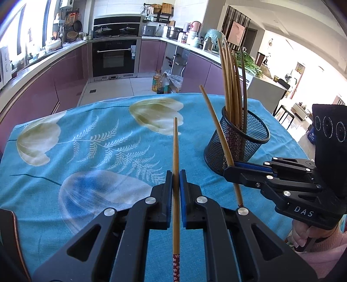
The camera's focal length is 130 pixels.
Operator: Quick one: depth of the surface at [211, 204]?
Robot: approximately 2.9 inches
Operator: In the actual world, the surface at [202, 132] is how far from the surface at [79, 211]?
Robot: approximately 10.7 inches
Operator: Kindly provide the distance between the surface at [211, 204] and the tablecloth at [98, 152].
Robot: approximately 7.9 inches
Operator: How far is the surface at [205, 134] from where the picture was taken?
Robot: approximately 11.3 inches
Operator: If you stretched a string from the surface at [205, 134] straight to the chopstick at [176, 152], how long would it be?
Robot: approximately 6.4 inches
